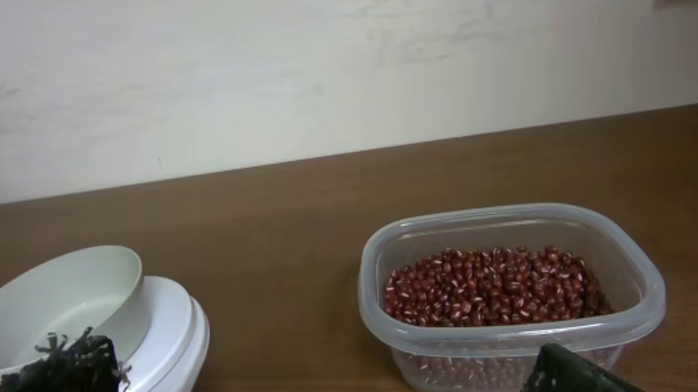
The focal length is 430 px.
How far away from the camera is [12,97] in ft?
1.975

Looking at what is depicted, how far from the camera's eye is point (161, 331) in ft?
0.984

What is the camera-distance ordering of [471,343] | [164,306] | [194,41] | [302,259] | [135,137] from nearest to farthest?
[471,343], [164,306], [302,259], [194,41], [135,137]

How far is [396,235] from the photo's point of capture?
11.94 inches

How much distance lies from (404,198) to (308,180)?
0.477 feet

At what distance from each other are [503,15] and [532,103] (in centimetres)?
12.4

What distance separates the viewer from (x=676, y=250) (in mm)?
349

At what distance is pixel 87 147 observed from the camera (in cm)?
63.6

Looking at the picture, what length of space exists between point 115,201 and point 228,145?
187 millimetres

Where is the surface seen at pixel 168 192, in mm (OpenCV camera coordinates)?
(-264, -6, 612)

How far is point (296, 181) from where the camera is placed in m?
0.573

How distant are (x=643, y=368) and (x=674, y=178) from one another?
25.6cm

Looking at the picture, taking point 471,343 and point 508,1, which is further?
point 508,1

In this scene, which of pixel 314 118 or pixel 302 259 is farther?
pixel 314 118

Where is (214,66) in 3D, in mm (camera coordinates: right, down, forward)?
(-183, -175, 575)

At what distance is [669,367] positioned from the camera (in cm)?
26.3

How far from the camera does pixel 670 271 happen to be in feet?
1.082

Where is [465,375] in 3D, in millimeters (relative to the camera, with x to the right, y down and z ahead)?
(65, 102, 243)

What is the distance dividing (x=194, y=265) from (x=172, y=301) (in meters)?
0.111

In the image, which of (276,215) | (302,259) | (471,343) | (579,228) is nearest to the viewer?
(471,343)

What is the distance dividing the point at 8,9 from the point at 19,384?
68.3 centimetres

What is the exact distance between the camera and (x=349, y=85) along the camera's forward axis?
0.581 meters
